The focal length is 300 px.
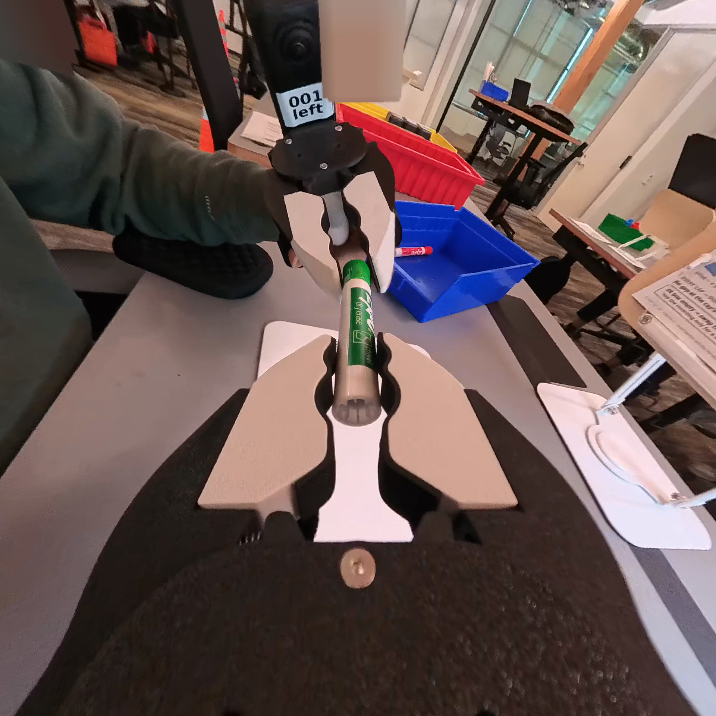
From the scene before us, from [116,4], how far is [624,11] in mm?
4875

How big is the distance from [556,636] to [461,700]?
0.053 feet

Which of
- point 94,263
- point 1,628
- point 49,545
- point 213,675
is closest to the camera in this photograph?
point 213,675

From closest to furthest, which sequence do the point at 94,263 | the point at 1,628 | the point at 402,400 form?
the point at 402,400
the point at 1,628
the point at 94,263

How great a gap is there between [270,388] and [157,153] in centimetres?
38.5

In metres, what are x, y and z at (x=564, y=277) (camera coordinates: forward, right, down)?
(2.365, 1.628, -0.633)

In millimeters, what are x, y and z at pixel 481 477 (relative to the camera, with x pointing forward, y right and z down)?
(68, 28, 27)

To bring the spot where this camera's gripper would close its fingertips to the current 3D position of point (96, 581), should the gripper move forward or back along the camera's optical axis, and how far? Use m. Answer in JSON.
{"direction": "back", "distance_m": 0.093}

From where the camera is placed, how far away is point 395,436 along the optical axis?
7.9cm

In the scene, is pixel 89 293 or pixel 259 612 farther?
pixel 89 293

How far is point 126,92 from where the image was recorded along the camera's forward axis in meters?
2.807

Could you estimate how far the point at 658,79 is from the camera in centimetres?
389.3

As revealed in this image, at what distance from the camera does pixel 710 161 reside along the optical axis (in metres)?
1.364

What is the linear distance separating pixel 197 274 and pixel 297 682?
40.1 cm

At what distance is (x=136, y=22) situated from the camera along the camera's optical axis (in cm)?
307.2

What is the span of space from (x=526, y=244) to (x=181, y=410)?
15.138ft

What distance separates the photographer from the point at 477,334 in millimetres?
523

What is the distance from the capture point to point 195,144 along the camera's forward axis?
2547 mm

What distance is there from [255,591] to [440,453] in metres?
0.047

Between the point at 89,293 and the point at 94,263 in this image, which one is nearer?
the point at 89,293

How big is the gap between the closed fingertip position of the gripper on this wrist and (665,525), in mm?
482

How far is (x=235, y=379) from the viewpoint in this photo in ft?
1.000

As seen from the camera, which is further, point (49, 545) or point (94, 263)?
point (94, 263)

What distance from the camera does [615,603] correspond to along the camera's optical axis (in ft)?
0.160

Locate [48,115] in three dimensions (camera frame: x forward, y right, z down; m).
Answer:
(0.271, -0.279, -0.219)

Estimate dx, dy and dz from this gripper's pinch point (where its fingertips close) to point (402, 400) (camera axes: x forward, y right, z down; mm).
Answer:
(-54, 14, 21)

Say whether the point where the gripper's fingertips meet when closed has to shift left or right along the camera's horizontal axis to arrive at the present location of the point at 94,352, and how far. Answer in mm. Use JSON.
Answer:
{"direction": "left", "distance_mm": 241}
